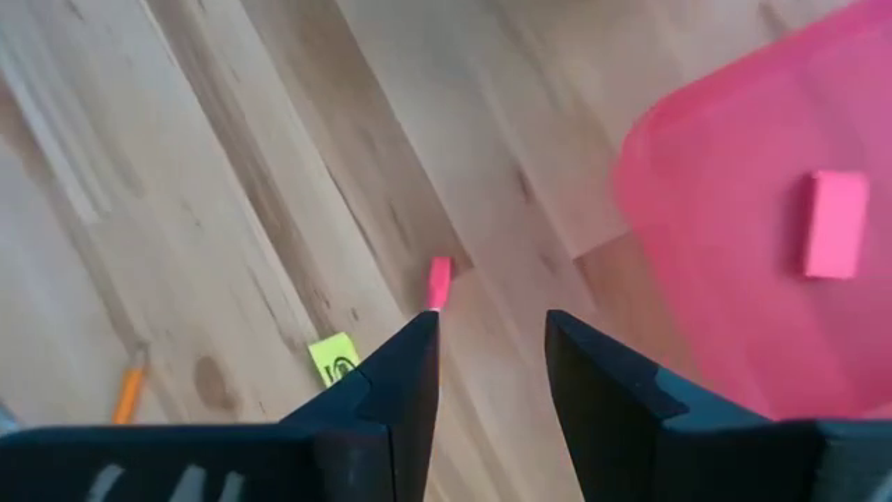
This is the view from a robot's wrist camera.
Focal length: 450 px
After swapping the yellow eraser at (332, 353) with the pink eraser at (841, 187), is the yellow eraser at (332, 353) on the right or left side of the pink eraser at (841, 187), as seen by the camera?
[A] left
[B] right
B
If a person described the pink eraser at (841, 187) as being to the left of the yellow eraser at (332, 353) here, did they make an error?
[A] no
[B] yes
B
